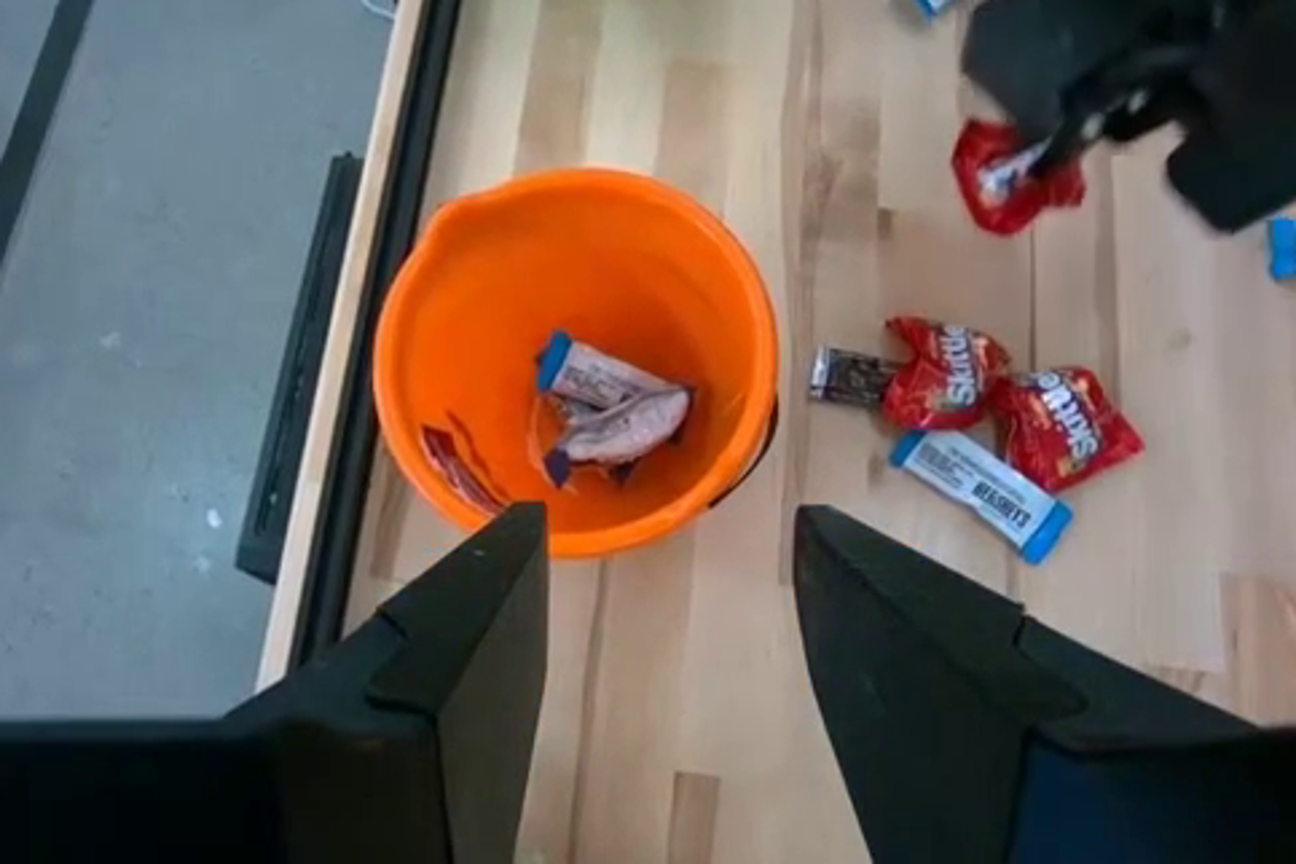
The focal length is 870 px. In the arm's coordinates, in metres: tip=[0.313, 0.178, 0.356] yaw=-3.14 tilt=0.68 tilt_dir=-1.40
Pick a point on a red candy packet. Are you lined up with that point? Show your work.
Red candy packet: pixel (1066, 436)
Spot straight below the gripper: (713, 642)
Offset right in the image ≈ 0.182 m
Offset up in the image ≈ 0.099 m
Image right, in the arm's axes = (cos(yaw), sin(yaw)) = (cos(-3.14), sin(-3.14)) = (-1.000, -0.002)
Image up, in the arm's axes = (-sin(yaw), cos(yaw)) = (0.002, -1.000)
Move = offset right × image right + offset up × image up = 0.182 × (-1.000, -0.002) + 0.099 × (0.002, -1.000) = (-0.182, -0.099) m
New position = tip + move = (0.313, 0.178) + (-0.182, -0.099) = (0.131, 0.079) m
Distance to move = √((-0.182)² + (-0.099)²) = 0.207 m
Lined up (within 0.02 m)? 0.207 ≥ 0.02, so no
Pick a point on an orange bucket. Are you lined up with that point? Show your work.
Orange bucket: pixel (578, 250)
Spot straight below the gripper: (713, 642)
Offset right in the image ≈ -0.056 m
Offset up in the image ≈ 0.174 m
Image right, in the arm's axes = (cos(yaw), sin(yaw)) = (cos(-3.14), sin(-3.14)) = (-1.000, -0.002)
Image up, in the arm's axes = (-sin(yaw), cos(yaw)) = (0.002, -1.000)
Move = offset right × image right + offset up × image up = -0.056 × (-1.000, -0.002) + 0.174 × (0.002, -1.000) = (0.056, -0.174) m
New position = tip + move = (0.313, 0.178) + (0.056, -0.174) = (0.369, 0.004) m
Distance to move = √(0.056² + (-0.174)²) = 0.183 m
Lined up (within 0.02 m)? 0.183 ≥ 0.02, so no
